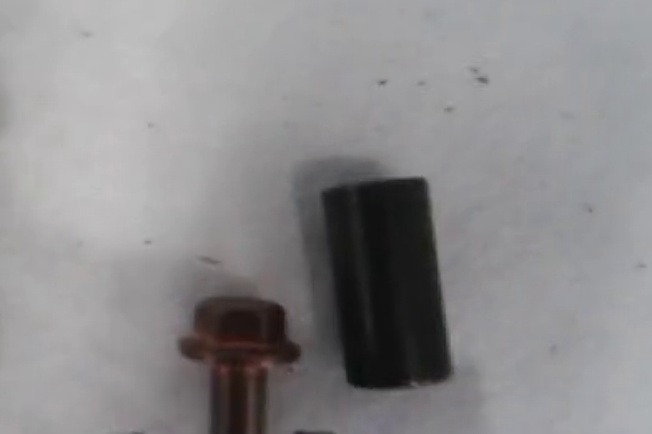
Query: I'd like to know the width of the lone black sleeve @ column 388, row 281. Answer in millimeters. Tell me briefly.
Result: The true width of the lone black sleeve @ column 388, row 281 is 17mm.
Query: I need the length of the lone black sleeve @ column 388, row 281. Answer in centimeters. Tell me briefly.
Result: Measured along its longest side, the lone black sleeve @ column 388, row 281 is about 3.3cm.
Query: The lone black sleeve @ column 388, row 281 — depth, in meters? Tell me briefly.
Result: From the viewpoint of this photo, the lone black sleeve @ column 388, row 281 is 0.131m away.
